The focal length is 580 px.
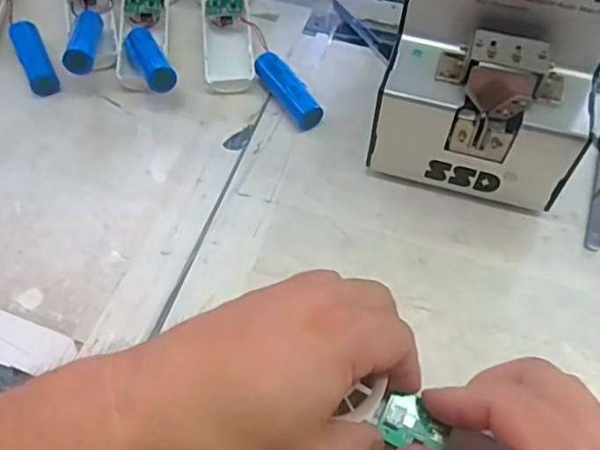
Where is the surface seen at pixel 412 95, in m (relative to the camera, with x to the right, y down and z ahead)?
(0.068, -0.078, 0.351)

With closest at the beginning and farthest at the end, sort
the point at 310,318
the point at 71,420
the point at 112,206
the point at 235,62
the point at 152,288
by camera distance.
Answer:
the point at 71,420 → the point at 310,318 → the point at 152,288 → the point at 112,206 → the point at 235,62

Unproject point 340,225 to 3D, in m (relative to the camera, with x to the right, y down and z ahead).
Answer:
(0.028, 0.000, 0.393)

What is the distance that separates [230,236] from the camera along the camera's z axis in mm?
386

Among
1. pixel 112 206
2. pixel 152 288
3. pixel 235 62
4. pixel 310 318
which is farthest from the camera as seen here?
pixel 235 62

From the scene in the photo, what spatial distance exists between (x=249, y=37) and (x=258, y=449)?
347mm

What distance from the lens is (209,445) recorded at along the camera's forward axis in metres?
0.210

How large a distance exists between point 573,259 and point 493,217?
2.24 inches

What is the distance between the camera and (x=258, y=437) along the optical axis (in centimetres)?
21.2

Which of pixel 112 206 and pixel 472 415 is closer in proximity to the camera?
pixel 472 415

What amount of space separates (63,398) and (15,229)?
0.679 ft

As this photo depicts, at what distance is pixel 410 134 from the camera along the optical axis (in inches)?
14.75

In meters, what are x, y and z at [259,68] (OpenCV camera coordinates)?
(-0.031, -0.121, 0.452)

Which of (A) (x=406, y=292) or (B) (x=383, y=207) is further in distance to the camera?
(B) (x=383, y=207)

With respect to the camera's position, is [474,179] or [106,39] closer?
[474,179]

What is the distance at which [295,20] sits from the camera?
1.681 feet

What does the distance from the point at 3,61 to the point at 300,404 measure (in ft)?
1.307

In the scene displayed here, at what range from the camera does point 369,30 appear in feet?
1.664

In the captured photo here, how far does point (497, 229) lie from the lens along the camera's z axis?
390 millimetres

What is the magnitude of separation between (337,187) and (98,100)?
19.9 centimetres

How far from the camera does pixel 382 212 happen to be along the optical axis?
39.9cm

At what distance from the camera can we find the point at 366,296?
267 mm
